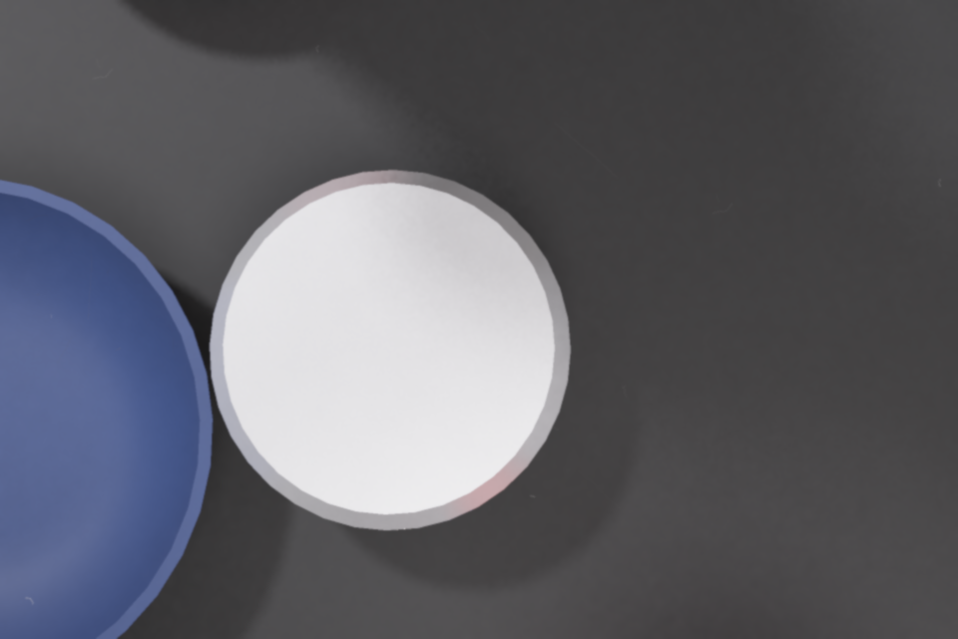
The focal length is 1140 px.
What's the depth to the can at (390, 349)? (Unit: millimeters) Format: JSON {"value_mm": 266}
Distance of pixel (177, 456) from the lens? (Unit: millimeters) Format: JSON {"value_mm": 284}
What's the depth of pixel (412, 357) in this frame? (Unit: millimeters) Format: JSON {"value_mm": 265}
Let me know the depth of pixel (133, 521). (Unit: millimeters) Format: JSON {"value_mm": 288}
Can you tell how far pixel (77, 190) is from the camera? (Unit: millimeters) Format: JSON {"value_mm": 305}
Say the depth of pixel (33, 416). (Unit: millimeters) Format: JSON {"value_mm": 295}
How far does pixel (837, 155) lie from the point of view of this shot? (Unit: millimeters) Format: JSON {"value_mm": 305}
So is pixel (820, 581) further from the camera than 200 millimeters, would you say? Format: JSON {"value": true}
